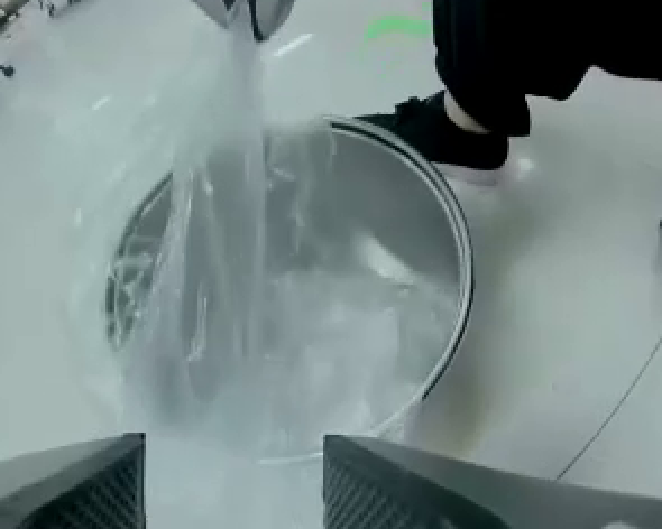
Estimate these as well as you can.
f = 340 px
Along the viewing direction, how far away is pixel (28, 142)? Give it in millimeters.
857 mm
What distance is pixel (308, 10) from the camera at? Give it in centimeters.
87.4 cm
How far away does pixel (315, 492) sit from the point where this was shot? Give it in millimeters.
392 mm
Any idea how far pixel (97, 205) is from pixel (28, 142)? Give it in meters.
0.640 m
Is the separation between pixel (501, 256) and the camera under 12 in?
No
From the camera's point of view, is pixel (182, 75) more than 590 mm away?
Yes
